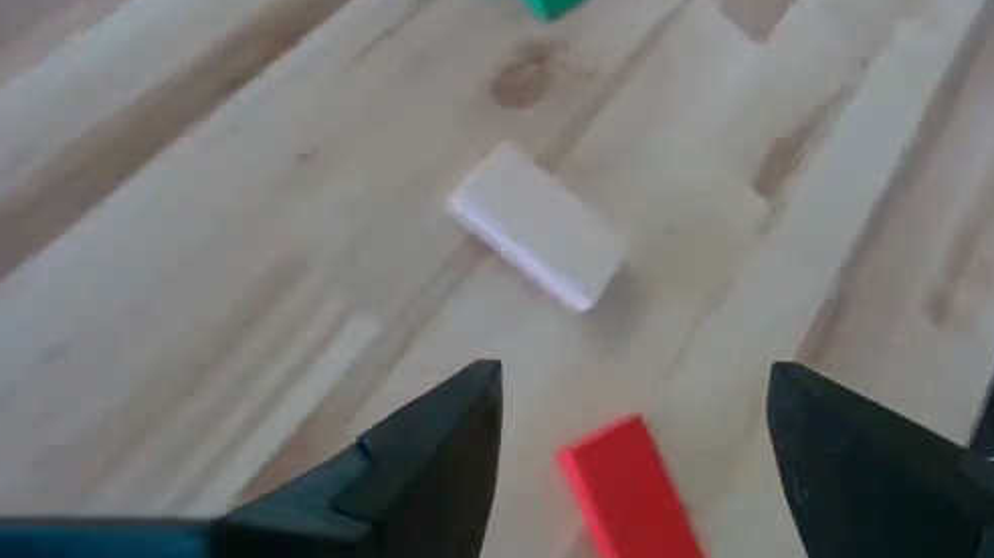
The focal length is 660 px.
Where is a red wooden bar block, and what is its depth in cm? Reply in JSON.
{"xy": [635, 514], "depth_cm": 21.5}
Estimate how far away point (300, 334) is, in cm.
20.7
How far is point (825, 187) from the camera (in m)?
0.30
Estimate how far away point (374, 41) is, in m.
0.24
